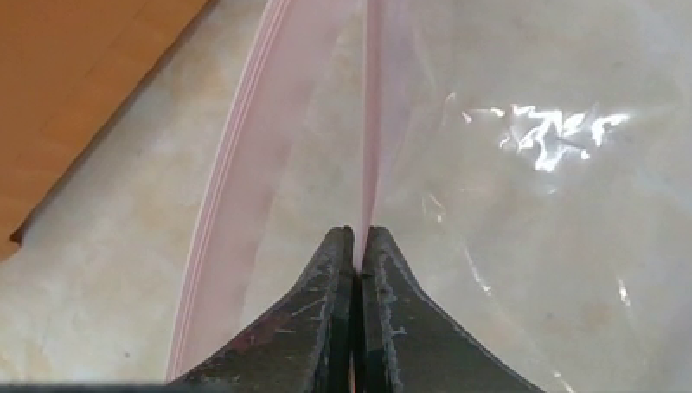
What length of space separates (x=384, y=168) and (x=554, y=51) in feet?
0.294

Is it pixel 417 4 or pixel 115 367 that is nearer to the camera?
pixel 417 4

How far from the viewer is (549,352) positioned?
0.302 m

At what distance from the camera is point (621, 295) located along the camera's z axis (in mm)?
294

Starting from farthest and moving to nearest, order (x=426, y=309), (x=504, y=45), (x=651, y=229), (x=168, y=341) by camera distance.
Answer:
(x=168, y=341), (x=504, y=45), (x=651, y=229), (x=426, y=309)

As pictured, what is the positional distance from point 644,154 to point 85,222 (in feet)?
0.880

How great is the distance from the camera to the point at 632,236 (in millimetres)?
296

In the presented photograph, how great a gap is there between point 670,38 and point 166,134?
238mm

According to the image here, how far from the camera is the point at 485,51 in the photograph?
0.324m

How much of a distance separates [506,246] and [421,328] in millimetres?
225

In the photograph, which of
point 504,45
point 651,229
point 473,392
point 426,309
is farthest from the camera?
point 504,45

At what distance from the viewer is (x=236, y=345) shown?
9.0 centimetres

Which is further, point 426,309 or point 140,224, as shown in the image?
point 140,224

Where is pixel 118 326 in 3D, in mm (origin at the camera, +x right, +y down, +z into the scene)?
(-109, 62, 371)

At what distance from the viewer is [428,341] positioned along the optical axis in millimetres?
91

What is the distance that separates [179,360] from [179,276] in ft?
0.133

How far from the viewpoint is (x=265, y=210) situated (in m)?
0.349

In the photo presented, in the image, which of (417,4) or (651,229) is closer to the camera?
(651,229)

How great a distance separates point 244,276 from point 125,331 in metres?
0.069

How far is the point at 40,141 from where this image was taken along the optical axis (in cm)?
33.3

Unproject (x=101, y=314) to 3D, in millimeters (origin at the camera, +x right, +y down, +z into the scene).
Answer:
(-119, 56, 375)

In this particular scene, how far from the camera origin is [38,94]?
0.307 meters

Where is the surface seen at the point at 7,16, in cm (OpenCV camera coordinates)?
(-11.8, -6.3, 26.2)
